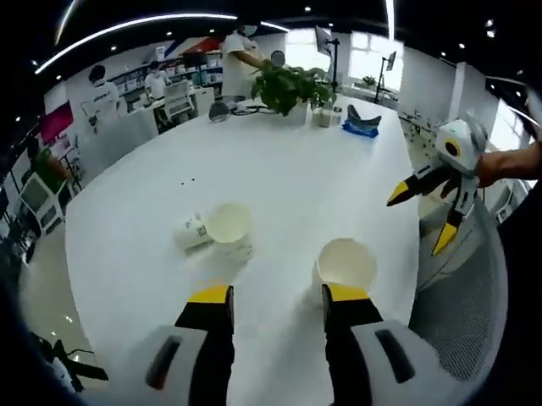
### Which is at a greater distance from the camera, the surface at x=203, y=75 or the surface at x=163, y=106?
The surface at x=203, y=75

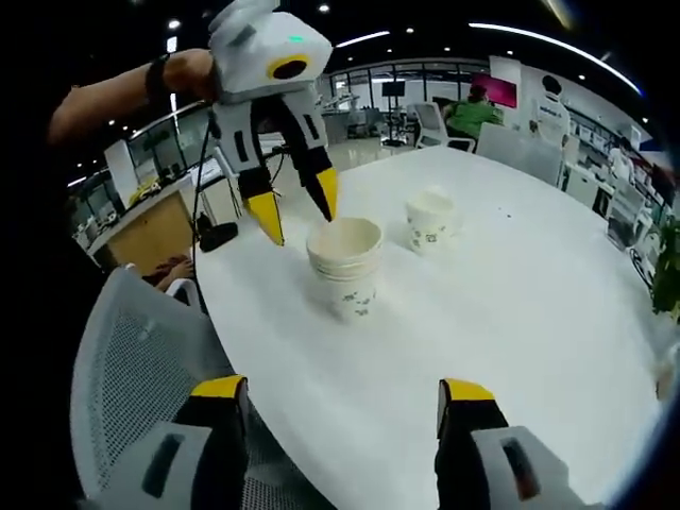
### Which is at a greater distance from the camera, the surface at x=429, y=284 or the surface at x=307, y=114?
The surface at x=429, y=284

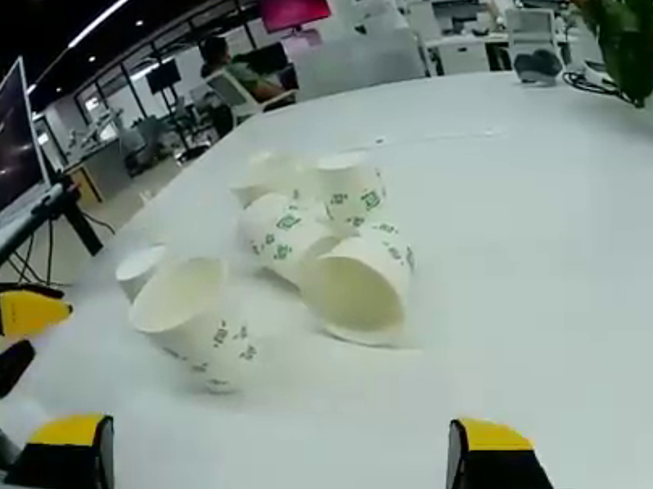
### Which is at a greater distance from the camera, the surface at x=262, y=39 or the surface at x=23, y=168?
The surface at x=262, y=39

